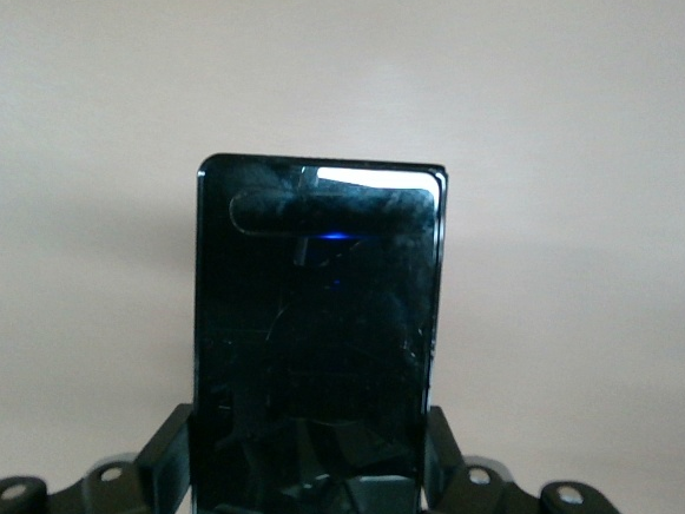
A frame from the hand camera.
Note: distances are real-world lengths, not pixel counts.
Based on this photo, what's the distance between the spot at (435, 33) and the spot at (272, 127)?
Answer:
0.111 m.
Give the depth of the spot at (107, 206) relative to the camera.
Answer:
0.277 m.
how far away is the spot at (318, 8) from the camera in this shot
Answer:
0.264 m.
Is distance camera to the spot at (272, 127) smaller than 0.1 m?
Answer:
No.
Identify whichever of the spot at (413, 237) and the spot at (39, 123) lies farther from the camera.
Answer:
The spot at (39, 123).
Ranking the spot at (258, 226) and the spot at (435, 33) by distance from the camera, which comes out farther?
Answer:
The spot at (435, 33).
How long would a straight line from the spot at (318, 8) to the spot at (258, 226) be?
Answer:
0.191 m.
